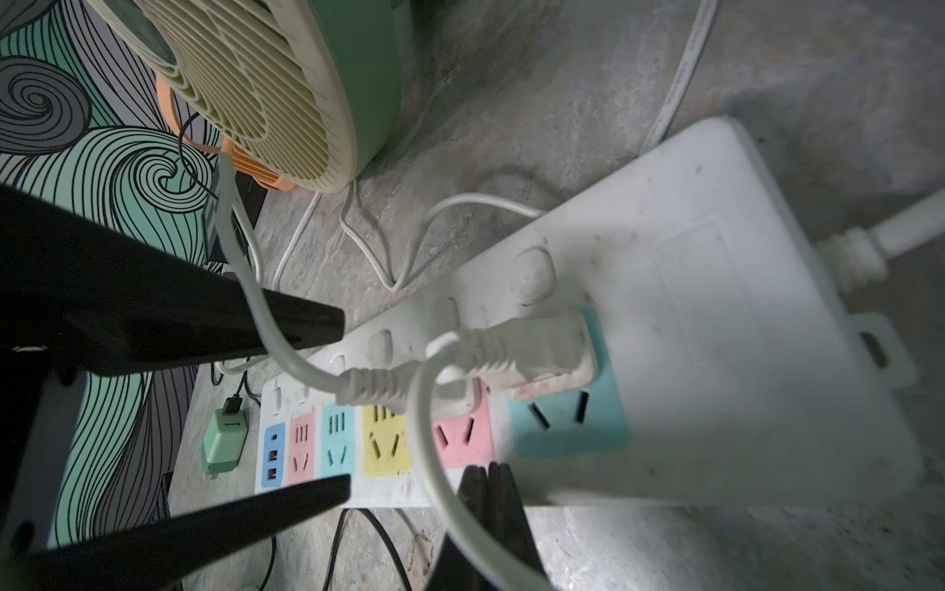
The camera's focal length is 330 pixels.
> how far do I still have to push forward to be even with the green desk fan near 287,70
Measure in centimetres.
11.7 centimetres
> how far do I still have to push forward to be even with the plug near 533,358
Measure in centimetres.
0.9 centimetres
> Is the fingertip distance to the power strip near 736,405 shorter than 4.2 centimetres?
No
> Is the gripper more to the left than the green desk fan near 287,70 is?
No
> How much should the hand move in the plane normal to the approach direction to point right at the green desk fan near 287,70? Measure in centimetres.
9.2 centimetres to the left, 10.5 centimetres up
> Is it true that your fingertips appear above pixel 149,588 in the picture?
Yes
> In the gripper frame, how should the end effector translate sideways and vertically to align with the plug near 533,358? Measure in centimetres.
1.3 centimetres to the right, 3.4 centimetres up
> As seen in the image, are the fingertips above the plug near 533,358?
No
